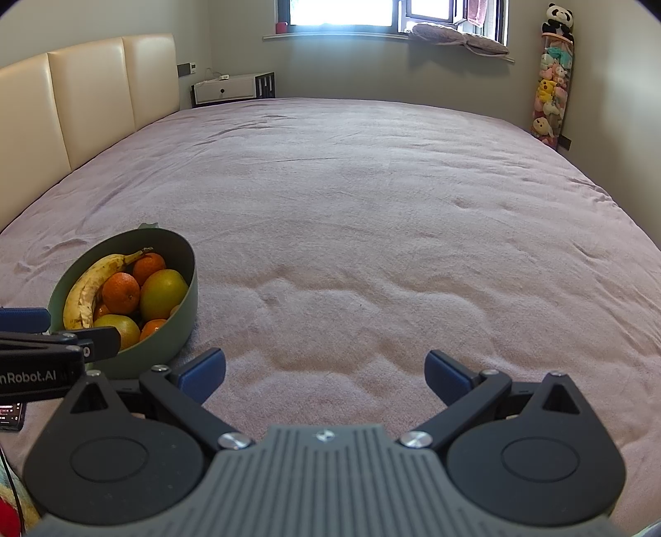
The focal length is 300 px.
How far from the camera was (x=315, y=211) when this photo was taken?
0.518 m

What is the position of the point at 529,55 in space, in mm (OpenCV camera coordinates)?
(1574, -1722, 1526)

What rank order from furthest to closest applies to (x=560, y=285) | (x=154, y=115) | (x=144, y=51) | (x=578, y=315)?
(x=154, y=115), (x=144, y=51), (x=560, y=285), (x=578, y=315)

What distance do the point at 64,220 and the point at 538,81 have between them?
9.609 feet

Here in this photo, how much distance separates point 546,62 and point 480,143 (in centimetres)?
167.0

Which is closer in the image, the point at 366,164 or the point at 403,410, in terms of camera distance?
the point at 403,410

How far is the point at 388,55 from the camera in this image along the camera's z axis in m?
1.792

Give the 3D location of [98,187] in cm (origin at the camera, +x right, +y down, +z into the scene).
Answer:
(-66.0, -26.3, 69.3)

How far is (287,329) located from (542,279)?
1.196 ft

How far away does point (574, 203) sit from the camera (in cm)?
59.4

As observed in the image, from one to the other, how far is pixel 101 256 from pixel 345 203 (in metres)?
0.405

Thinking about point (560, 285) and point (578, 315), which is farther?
point (560, 285)

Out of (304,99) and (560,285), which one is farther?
(304,99)

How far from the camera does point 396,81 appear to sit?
191.0cm

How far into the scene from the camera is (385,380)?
11.13 inches

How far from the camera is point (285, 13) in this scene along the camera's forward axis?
1700 millimetres

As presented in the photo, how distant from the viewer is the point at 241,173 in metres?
0.662

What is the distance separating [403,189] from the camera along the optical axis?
0.580m

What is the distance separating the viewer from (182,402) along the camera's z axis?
0.068 meters

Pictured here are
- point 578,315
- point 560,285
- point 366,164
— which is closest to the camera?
point 578,315

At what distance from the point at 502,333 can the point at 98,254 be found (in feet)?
1.669

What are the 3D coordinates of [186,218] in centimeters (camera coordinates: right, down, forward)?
(-25.2, -10.9, 51.5)

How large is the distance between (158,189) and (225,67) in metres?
1.987
